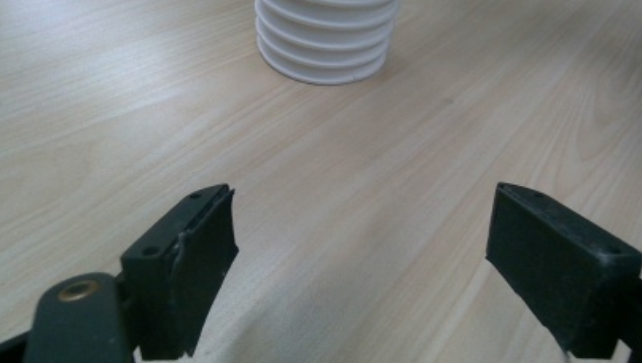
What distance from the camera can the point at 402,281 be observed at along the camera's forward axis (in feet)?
0.46

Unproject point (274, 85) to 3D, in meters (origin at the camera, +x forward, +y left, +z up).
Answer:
(0.207, 0.028, 0.058)

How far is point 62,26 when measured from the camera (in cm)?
22.1

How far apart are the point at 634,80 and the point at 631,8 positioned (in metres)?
0.15

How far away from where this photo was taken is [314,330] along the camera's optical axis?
0.13m

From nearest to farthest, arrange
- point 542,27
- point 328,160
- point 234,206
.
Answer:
point 234,206, point 328,160, point 542,27

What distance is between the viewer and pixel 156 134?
0.573 feet

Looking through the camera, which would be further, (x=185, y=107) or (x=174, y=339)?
(x=185, y=107)

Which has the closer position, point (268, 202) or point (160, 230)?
point (160, 230)

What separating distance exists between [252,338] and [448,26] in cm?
26.9

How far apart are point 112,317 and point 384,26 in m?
0.20

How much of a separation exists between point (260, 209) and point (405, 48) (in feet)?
0.55

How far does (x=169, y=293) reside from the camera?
6.5 centimetres

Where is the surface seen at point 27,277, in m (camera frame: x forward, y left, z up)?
(0.127, 0.107, -0.035)

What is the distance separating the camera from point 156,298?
0.214ft

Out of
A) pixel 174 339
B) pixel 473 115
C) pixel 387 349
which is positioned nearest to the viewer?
pixel 174 339

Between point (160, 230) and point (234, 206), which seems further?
point (234, 206)

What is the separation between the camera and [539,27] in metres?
0.29

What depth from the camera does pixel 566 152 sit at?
19.8 cm

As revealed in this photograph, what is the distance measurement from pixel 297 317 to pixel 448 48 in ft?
0.72

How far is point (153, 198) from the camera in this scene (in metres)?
0.15

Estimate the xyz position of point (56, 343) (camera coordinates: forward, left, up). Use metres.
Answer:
(0.050, 0.038, -0.023)

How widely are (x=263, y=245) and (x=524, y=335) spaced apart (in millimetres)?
109
